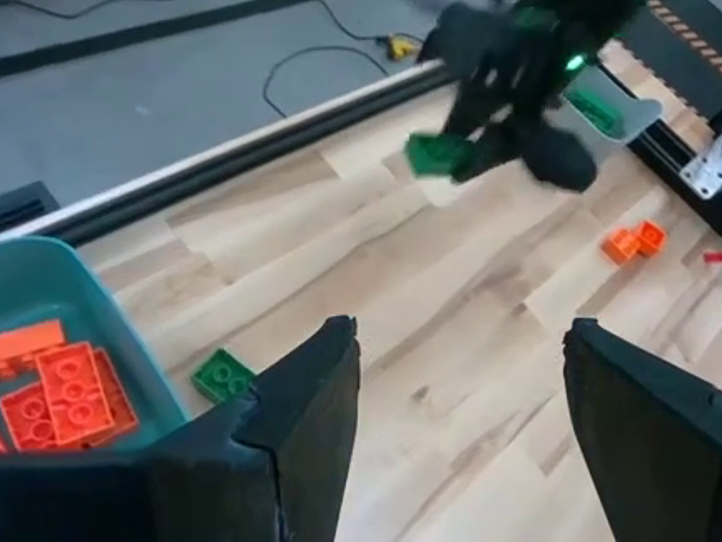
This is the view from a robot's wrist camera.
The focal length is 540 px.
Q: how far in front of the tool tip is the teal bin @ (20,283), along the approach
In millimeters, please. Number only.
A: 262
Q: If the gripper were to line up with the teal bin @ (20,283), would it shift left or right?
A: left
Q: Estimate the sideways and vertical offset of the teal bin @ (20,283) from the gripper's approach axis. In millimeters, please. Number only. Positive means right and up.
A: -299, -104
